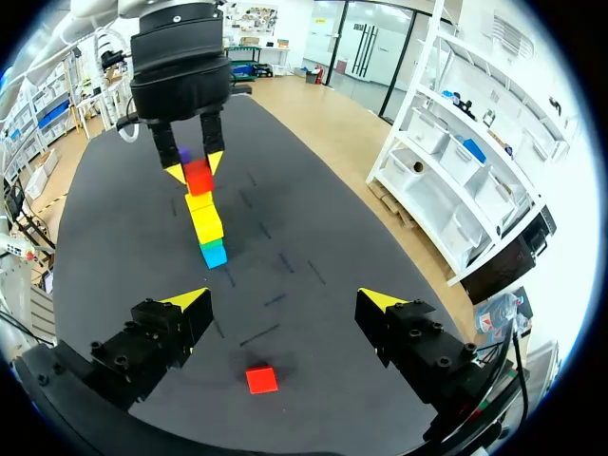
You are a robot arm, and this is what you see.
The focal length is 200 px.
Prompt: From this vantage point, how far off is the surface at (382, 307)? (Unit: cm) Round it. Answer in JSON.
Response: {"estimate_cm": 8}

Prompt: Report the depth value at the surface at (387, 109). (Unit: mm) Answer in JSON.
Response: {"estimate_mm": 2649}

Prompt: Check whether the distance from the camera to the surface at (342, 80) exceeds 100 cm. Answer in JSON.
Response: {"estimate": true}

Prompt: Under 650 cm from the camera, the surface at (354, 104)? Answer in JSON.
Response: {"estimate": true}

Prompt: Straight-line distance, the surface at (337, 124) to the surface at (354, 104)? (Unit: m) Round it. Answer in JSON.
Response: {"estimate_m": 1.22}

